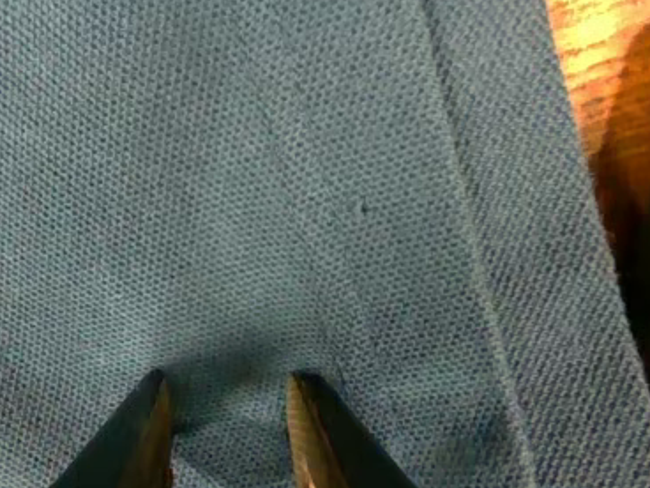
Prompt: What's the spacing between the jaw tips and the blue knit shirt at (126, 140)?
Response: About 0.047 m.

